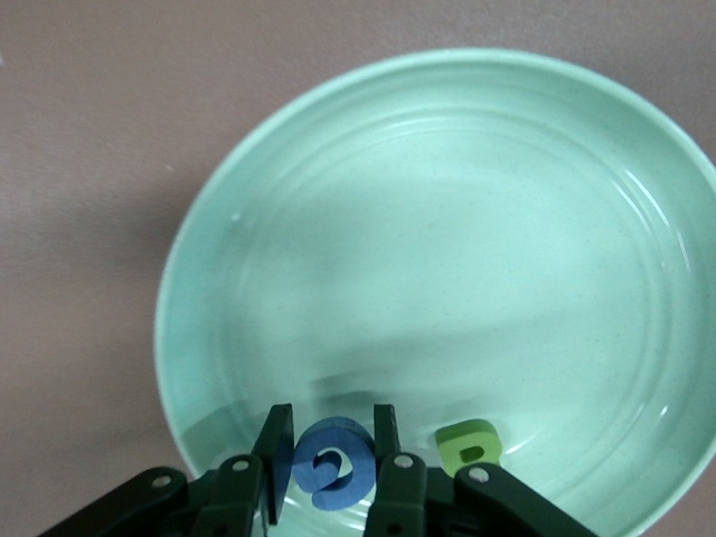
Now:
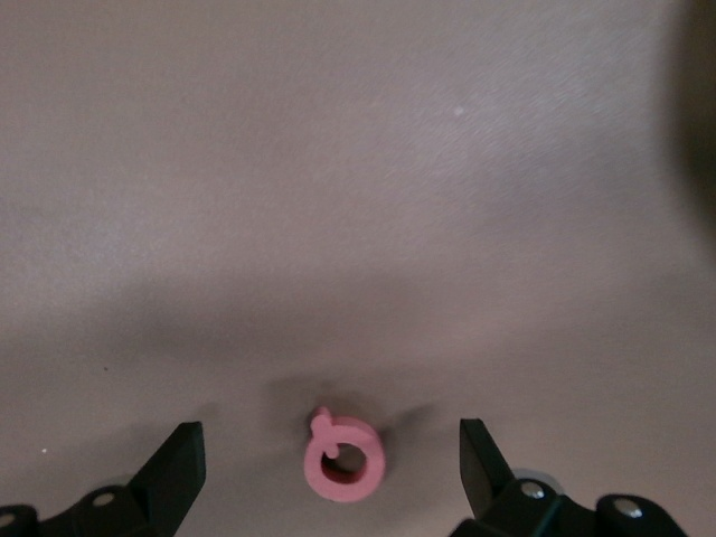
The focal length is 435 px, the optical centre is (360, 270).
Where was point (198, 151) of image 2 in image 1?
out of view
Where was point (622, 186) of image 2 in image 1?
[135, 424]
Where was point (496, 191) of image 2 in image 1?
[18, 420]
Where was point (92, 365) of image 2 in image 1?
out of view
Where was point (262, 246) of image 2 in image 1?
out of view
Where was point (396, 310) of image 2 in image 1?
out of view
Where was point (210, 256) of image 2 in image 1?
out of view
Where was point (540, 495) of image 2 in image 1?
on the gripper
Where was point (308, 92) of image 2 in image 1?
out of view
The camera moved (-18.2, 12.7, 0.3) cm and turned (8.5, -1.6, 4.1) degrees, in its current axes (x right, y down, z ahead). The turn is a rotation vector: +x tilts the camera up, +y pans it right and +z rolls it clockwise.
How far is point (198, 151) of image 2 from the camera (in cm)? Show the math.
Same point in image 1: out of view, so can't triangulate
Depth ≈ 16.6 cm
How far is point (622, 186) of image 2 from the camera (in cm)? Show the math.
Same point in image 1: (135, 424)
Lens distortion: small
Without the rotation = (135, 424) rotated by (-8.5, 1.6, -4.1) degrees = (150, 515)
Disparity in x = 150 - 622 = -472 px
Pixels from centre = 150 - 360 = -210 px
Depth = (focal length · move right - pixels from centre · move ahead) / disparity = (435 · (-18.2) - (-210) · 0.3) / (-472) = (-7917 - (-63)) / (-472) = -7854 / (-472) = 16.6 cm
